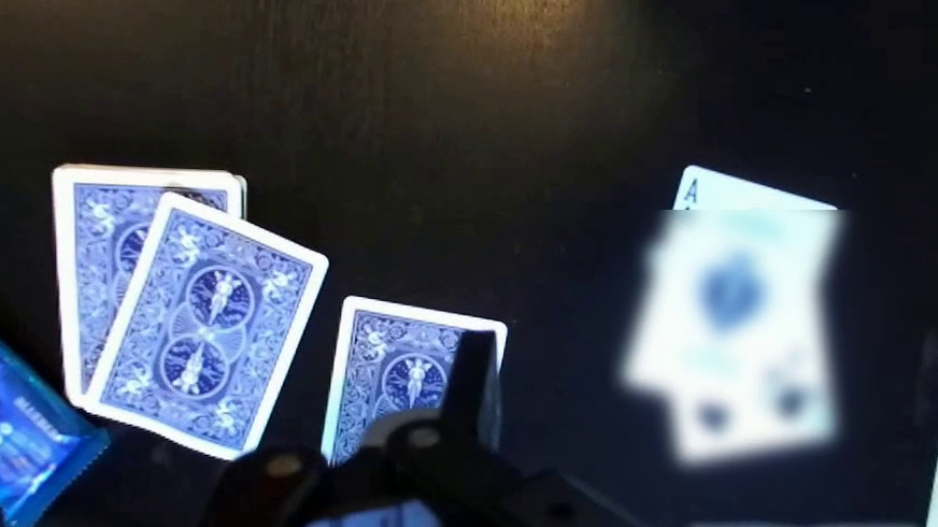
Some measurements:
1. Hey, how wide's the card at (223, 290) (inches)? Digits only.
2.6
